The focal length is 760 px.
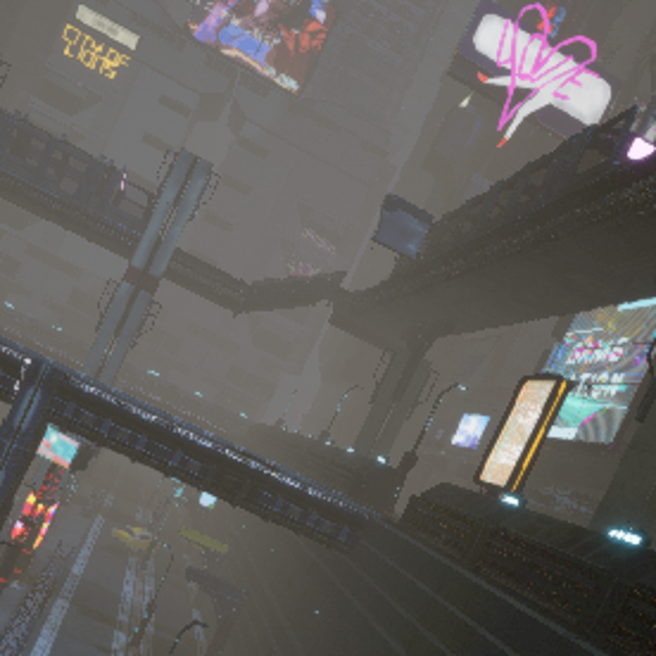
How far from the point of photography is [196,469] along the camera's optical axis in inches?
1028

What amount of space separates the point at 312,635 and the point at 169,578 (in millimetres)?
30830

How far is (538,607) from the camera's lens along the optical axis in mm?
16111

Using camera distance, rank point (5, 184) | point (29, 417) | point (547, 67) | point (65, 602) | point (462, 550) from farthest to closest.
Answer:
point (547, 67) → point (5, 184) → point (65, 602) → point (29, 417) → point (462, 550)

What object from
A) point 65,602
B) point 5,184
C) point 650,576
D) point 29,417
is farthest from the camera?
point 5,184

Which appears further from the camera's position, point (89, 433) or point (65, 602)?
point (65, 602)

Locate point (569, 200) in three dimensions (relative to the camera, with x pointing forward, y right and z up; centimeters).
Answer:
(2658, 765, 373)

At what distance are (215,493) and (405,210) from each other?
67.2ft

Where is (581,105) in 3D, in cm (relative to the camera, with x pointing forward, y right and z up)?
(6997, 2057, 1733)

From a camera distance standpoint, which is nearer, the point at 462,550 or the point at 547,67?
the point at 462,550

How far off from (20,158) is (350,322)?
83.9 ft

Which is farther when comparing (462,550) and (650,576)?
(462,550)

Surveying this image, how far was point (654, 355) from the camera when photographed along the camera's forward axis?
3594 cm

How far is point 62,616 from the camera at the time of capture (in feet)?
119

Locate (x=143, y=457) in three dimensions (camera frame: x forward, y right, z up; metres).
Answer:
(25.98, -6.54, -4.68)

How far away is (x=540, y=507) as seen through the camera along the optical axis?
38.3 metres

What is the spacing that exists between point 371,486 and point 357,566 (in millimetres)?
7198

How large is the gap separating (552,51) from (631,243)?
48.8 meters

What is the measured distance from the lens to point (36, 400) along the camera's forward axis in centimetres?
2511

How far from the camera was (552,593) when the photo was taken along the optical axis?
53.2ft

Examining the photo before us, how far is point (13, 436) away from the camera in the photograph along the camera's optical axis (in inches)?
978

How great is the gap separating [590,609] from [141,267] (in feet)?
130

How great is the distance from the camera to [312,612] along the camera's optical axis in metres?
28.7
